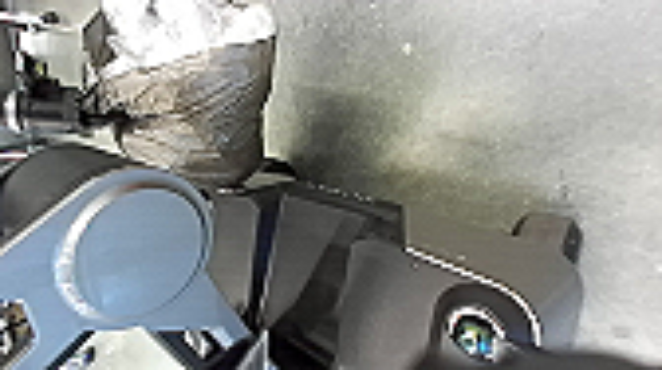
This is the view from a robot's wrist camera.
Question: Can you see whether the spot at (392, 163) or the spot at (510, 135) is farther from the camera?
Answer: The spot at (392, 163).

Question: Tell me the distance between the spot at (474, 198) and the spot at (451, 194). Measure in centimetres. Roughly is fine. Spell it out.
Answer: Four centimetres.

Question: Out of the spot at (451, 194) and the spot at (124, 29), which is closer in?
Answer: The spot at (124, 29).

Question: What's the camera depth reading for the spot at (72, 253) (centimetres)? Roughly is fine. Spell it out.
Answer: Twenty-four centimetres.

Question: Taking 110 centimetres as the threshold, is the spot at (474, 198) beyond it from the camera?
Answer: No.

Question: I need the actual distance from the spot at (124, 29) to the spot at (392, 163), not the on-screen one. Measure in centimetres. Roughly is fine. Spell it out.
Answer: Forty-nine centimetres.

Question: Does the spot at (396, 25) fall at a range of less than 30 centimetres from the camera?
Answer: No.

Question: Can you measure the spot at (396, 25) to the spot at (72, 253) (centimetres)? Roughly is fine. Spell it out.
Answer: Sixty-two centimetres.

